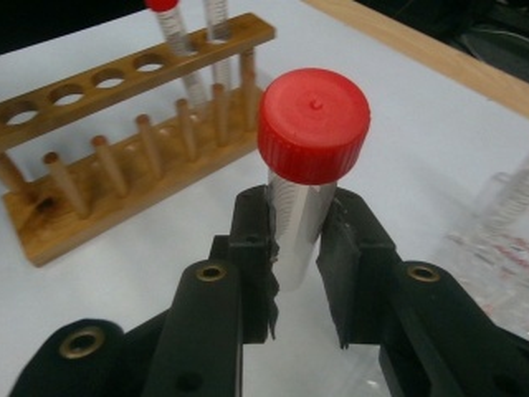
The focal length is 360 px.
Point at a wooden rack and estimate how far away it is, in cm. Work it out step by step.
Location: (88, 88)
Edges: (99, 67), (150, 205)
Apparent size = sqrt((150 - 99)^2 + (205 - 67)^2) = 147 px
Actual size ≈ 10.4 cm
Distance = focal length * actual size / apparent size = 360 * 10.4 / 147 = 25.5 cm
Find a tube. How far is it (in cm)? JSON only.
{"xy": [300, 224], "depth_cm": 8.4}
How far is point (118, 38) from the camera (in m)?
0.442
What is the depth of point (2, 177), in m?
0.239
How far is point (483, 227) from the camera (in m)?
0.193
